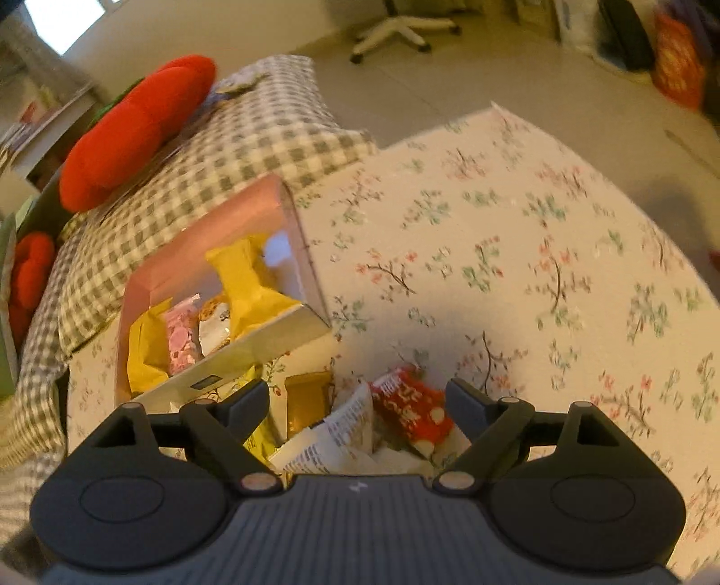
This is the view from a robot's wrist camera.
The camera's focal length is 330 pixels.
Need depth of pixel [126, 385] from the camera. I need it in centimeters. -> About 30.2 centimeters.
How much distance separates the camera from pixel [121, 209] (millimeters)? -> Roughly 441 millimeters.
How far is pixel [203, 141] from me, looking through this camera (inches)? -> 16.6 inches or so.
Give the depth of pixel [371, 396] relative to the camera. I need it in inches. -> I'd say 7.7 inches.
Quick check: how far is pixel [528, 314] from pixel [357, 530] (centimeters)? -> About 22.0 centimeters, straight-line.
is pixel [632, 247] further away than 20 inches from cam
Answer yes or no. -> no
